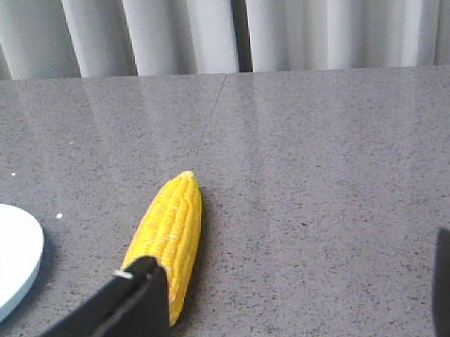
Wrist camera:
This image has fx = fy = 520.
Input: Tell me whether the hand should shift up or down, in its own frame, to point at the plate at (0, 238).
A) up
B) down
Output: B) down
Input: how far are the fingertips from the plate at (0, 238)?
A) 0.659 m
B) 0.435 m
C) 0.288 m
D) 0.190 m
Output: B) 0.435 m
